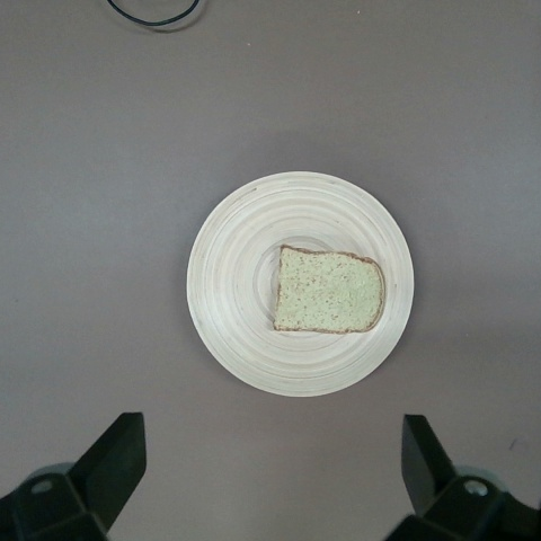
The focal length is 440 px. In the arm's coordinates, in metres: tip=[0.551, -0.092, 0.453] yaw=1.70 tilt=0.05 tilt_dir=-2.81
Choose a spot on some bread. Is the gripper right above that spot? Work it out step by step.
Bread: at (331, 292)
Where the gripper would land: (297, 309)
Offset right in the image ≈ 0.046 m
Offset up in the image ≈ 0.022 m
Image right, in the arm's axes = (cos(yaw), sin(yaw)) = (cos(1.70), sin(1.70)) = (-0.129, 0.992)
Image up, in the arm's axes = (-sin(yaw), cos(yaw)) = (-0.992, -0.129)
Move = offset right × image right + offset up × image up = 0.046 × (-0.129, 0.992) + 0.022 × (-0.992, -0.129) = (-0.028, 0.043) m
Goal = tip + move = (0.551, -0.092) + (-0.028, 0.043) = (0.523, -0.049) m
Length of the move = √((-0.028)² + 0.043²) = 0.051 m
Lined up (within 0.02 m)? 0.051 ≥ 0.02, so no
